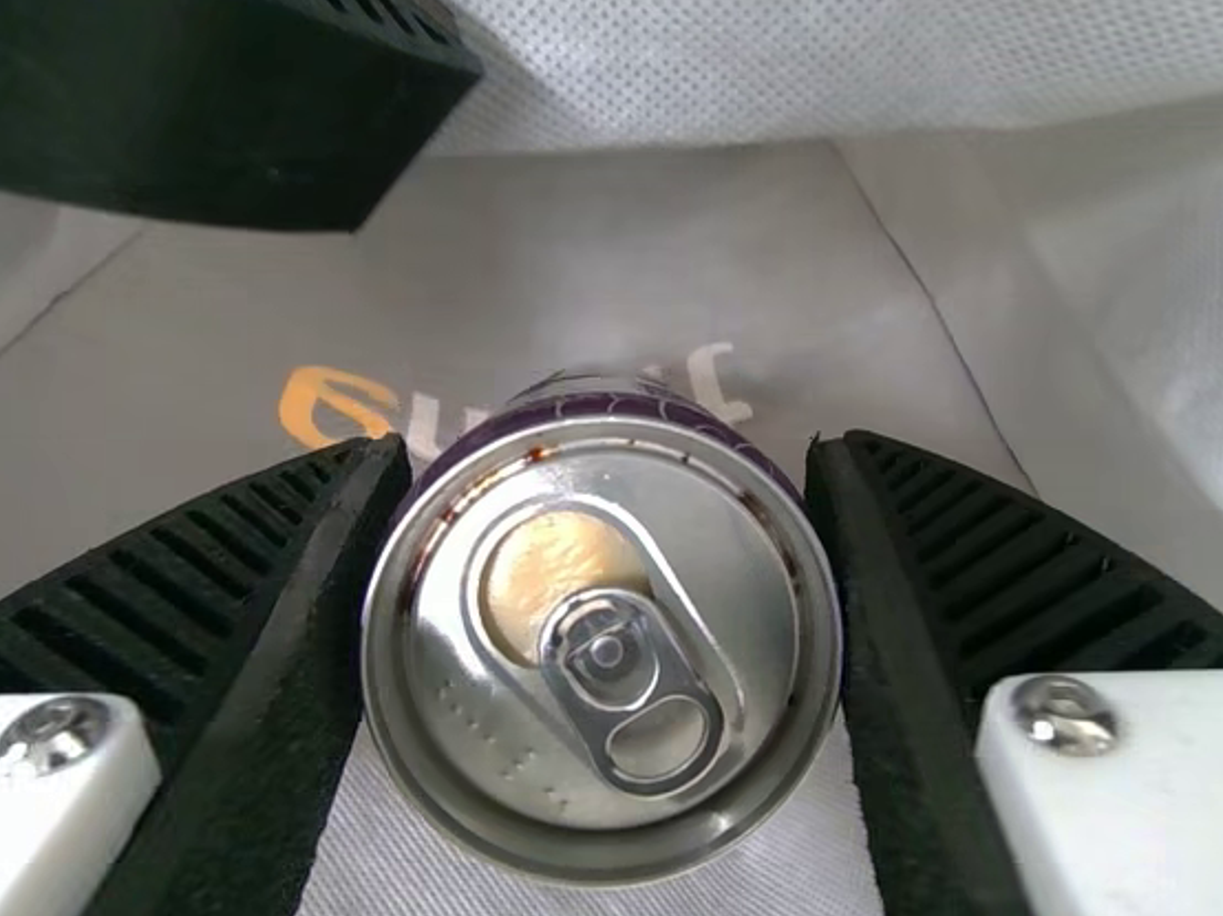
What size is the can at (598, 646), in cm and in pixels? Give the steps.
Real size ≈ 5.4 cm
Opposite edges: (467, 844), (738, 438)
Size in pixels = √((738 - 467)² + (844 - 438)²) = 488 px
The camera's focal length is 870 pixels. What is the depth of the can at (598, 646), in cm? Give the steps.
Depth = focal length · real size / size in pixels = 870 · 5.4 / 488 = 9.6 cm
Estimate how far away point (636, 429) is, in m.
0.097
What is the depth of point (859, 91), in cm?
9.5
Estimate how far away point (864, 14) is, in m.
0.088
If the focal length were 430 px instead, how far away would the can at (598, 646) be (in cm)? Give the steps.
Depth = focal length · real size / size in pixels = 430 · 5.4 / 488 = 4.8 cm
